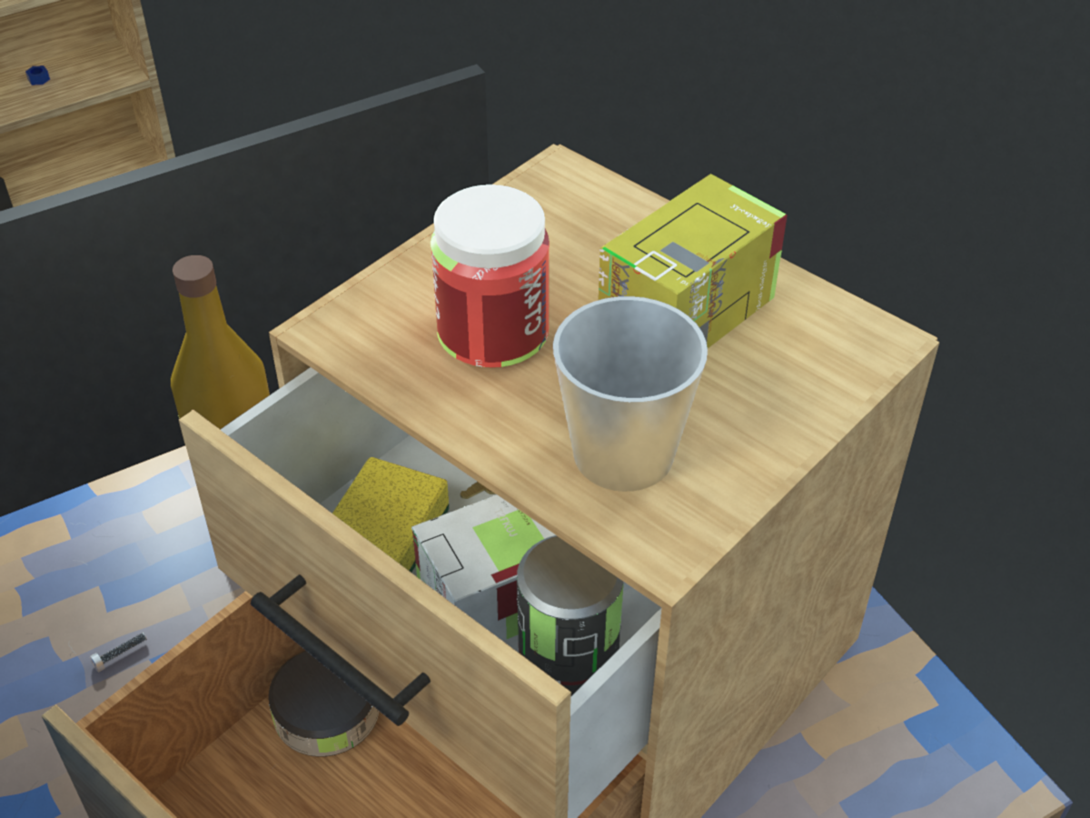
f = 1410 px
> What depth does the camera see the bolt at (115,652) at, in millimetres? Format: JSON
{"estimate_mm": 1169}
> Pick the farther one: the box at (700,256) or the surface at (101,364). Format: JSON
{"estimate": "surface at (101,364)"}
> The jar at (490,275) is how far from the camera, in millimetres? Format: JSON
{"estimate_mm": 869}
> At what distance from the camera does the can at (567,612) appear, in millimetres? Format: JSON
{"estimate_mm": 845}
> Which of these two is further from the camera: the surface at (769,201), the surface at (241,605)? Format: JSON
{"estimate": "surface at (769,201)"}
